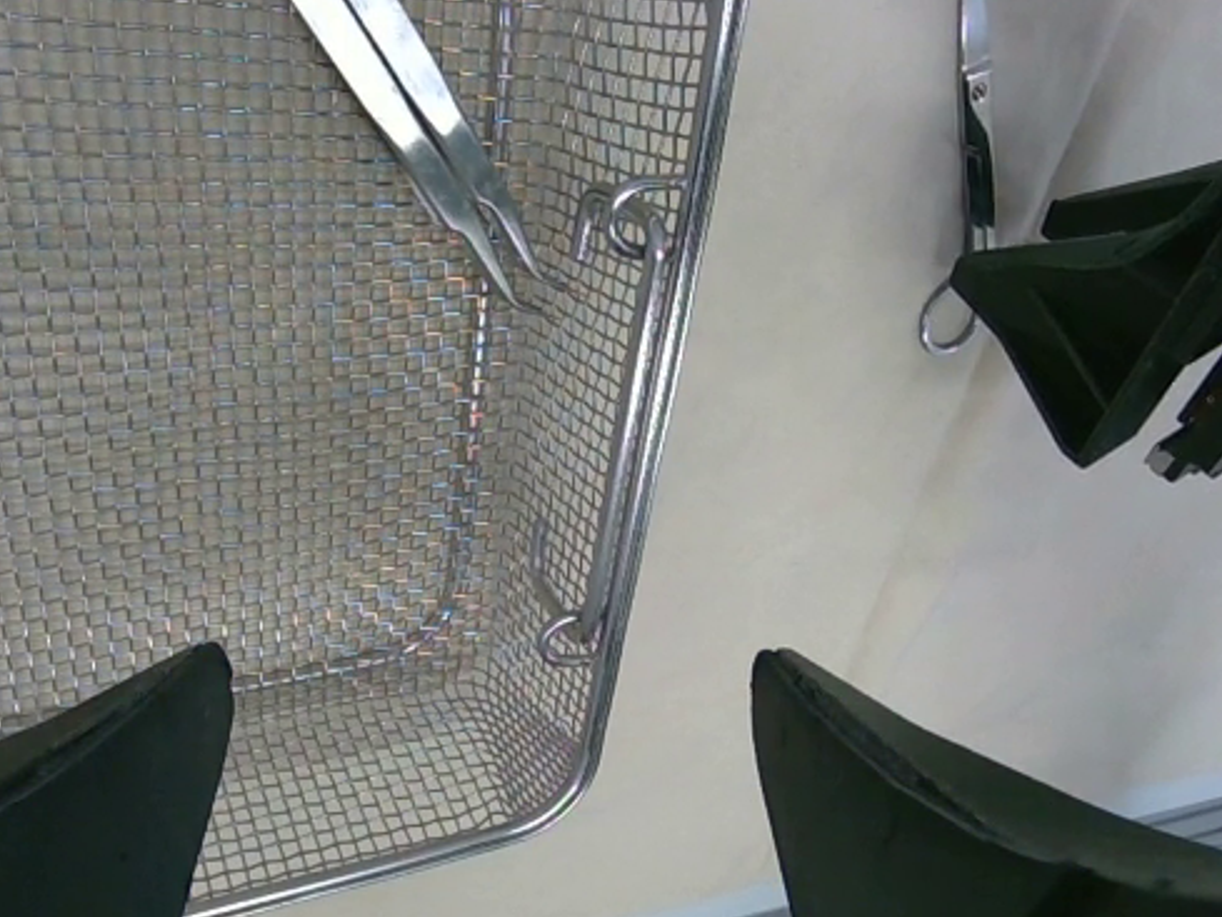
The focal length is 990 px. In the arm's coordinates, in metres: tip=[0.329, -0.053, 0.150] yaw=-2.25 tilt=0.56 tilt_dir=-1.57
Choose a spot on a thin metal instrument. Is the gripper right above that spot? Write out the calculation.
Thin metal instrument: at (978, 178)
Where the gripper would land: (287, 375)
Error right in the image: about 0.232 m
Error up in the image: about 0.031 m
Image right, in the arm's axes = (cos(yaw), sin(yaw)) = (cos(-2.25), sin(-2.25)) = (-0.628, -0.778)
Image up, in the arm's axes = (-sin(yaw), cos(yaw)) = (0.778, -0.628)
Move = error right * image right + error up * image up = 0.232 * (-0.628, -0.778) + 0.031 * (0.778, -0.628) = (-0.122, -0.200) m
New position = tip + move = (0.329, -0.053) + (-0.122, -0.200) = (0.207, -0.253) m
Distance to move = sqrt((-0.122)^2 + (-0.200)^2) = 0.234 m
Lined up (within 0.02 m)? 0.234 >= 0.02, so no
